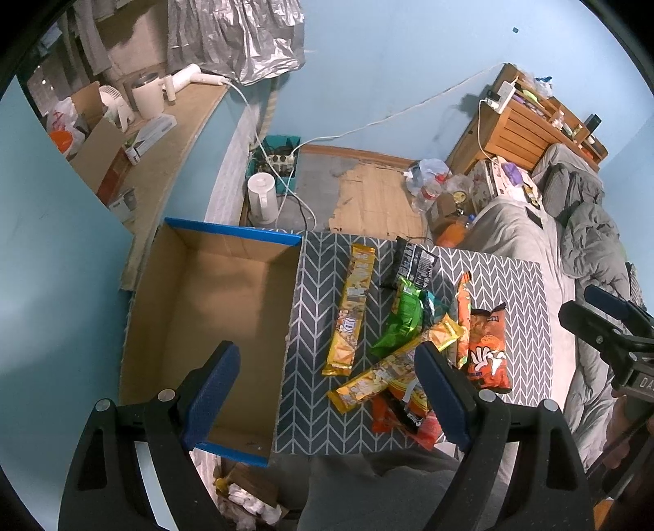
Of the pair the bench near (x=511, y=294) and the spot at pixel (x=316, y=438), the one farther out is the bench near (x=511, y=294).
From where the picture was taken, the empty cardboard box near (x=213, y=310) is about 40 cm away.
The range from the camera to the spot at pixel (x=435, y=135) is 124 cm.
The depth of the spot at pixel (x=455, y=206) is 117 cm.
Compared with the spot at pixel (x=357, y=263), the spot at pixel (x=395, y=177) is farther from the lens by 105 cm.
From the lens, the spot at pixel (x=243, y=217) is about 125 cm away.
